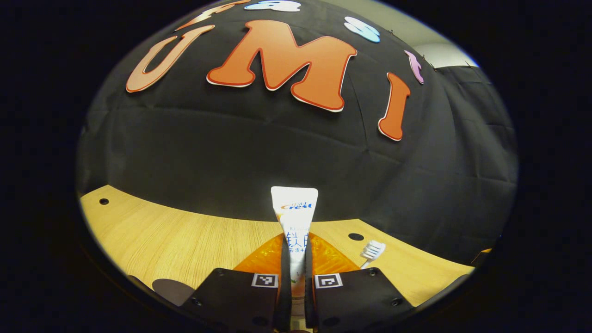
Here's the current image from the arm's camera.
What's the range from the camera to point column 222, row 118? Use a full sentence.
From where the picture was taken, point column 222, row 118 is about 29.8 centimetres away.
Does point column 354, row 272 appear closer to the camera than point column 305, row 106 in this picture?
yep
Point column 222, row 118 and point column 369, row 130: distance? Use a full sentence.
Measured point to point, point column 222, row 118 and point column 369, row 130 are 43.2 centimetres apart.
